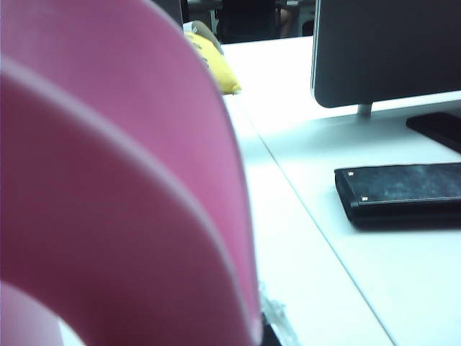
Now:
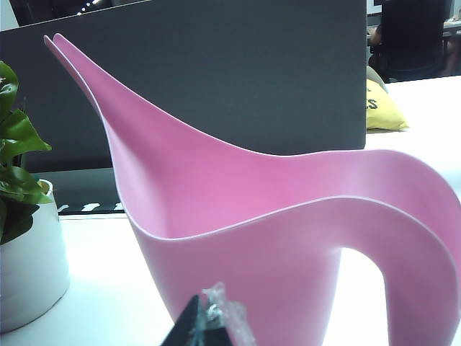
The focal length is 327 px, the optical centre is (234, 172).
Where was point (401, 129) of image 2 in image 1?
[234, 91]
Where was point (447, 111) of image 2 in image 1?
[276, 72]
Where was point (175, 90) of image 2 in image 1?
out of view
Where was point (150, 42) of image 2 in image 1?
out of view
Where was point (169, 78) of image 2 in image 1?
out of view
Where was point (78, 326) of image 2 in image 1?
out of view
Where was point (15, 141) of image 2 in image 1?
out of view
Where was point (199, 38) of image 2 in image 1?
out of view
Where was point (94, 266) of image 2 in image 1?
out of view
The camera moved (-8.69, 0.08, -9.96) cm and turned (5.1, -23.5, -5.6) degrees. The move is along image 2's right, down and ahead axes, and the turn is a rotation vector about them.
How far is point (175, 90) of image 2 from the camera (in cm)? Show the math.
Match in image 1: out of view, so can't triangulate
Depth by eye ≈ 63.4 cm
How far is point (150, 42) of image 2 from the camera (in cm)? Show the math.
Match in image 1: out of view, so can't triangulate
Depth by eye ≈ 61.0 cm
